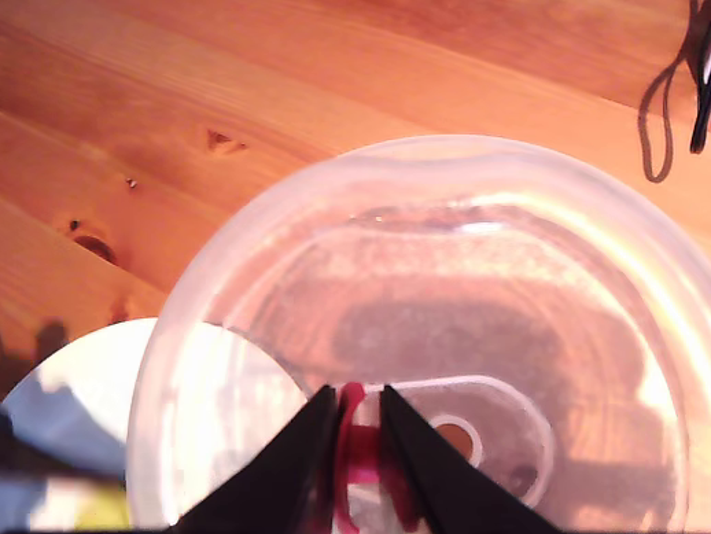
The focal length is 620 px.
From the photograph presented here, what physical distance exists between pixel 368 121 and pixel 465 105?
0.051 metres

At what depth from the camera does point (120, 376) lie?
0.311 m

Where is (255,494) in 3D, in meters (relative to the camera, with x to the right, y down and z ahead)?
(-0.014, 0.032, 0.086)

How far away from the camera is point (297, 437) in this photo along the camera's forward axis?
10.5cm

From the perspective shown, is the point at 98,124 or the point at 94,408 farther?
the point at 98,124

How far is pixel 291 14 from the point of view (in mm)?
372

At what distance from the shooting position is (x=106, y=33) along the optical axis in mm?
405

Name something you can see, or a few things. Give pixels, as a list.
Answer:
- dome [515,299]

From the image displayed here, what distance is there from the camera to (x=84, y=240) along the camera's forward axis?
355 millimetres

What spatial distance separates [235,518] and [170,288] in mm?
265

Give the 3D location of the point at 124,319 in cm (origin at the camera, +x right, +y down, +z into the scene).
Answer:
(-12.4, 2.8, 33.2)

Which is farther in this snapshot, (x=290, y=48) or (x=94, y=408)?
(x=290, y=48)

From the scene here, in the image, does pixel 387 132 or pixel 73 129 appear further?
pixel 73 129

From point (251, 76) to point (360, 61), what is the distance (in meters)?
0.065

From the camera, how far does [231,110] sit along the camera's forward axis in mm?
361

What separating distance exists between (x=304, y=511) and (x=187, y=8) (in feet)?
1.241

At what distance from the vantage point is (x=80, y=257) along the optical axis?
352mm

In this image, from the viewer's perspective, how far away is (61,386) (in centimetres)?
31.5
